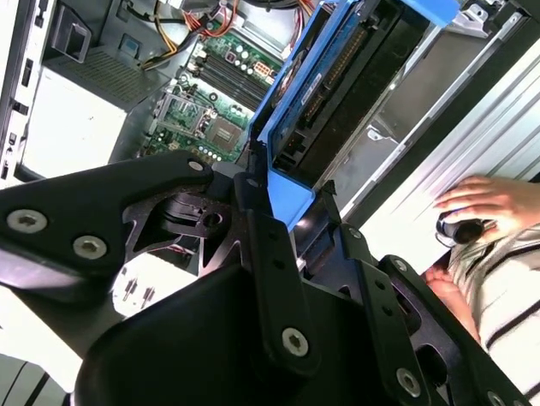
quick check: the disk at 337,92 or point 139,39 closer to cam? the disk at 337,92
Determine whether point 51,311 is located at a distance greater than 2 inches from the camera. yes
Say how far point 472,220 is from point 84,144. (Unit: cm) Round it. approximately 52 centimetres
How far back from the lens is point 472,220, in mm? approximately 499 millimetres
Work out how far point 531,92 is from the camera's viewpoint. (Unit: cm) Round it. approximately 45 centimetres
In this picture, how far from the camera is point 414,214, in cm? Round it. approximately 55 centimetres
